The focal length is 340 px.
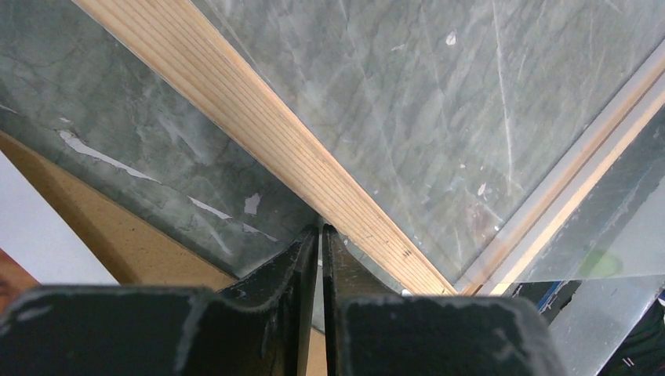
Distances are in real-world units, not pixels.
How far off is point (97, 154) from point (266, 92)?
0.177 feet

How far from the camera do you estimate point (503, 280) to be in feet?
0.714

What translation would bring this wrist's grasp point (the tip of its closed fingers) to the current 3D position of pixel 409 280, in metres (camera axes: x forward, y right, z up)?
(0.018, 0.045, -0.027)

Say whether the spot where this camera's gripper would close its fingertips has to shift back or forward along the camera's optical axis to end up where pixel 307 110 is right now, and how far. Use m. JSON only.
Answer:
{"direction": "back", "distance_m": 0.021}

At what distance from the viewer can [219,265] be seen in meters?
0.136

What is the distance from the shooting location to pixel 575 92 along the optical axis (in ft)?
0.705

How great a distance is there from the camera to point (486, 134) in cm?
18.7

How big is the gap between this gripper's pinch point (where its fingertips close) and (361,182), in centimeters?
2.9

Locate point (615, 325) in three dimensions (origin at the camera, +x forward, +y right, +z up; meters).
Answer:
(0.533, 0.453, -0.216)

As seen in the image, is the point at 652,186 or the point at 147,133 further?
the point at 652,186

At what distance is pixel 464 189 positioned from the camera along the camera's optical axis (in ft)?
0.644

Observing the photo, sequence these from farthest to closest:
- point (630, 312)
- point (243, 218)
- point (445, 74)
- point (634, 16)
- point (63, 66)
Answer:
point (630, 312), point (634, 16), point (445, 74), point (243, 218), point (63, 66)

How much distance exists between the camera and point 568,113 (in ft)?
0.724

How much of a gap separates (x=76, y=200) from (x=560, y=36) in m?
0.237

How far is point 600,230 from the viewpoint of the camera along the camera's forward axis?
0.326 meters

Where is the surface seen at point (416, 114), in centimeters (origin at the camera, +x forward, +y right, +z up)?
(15.6, 3.9, 3.5)

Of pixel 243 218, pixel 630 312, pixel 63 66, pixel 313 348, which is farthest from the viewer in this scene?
pixel 630 312

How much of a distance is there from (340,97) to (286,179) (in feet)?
0.138

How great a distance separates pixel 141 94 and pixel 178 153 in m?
0.021

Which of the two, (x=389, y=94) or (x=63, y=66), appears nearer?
(x=63, y=66)

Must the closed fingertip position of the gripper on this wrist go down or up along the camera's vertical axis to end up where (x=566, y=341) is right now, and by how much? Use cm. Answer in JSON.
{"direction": "down", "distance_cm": 17.4}

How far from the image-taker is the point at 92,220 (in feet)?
0.334

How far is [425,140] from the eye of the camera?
0.543ft

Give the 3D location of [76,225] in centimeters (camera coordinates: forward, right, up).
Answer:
(10.0, -7.6, -1.0)

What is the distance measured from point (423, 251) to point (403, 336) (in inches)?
6.99

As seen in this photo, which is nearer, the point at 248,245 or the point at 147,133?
the point at 147,133

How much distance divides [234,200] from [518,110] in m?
0.166
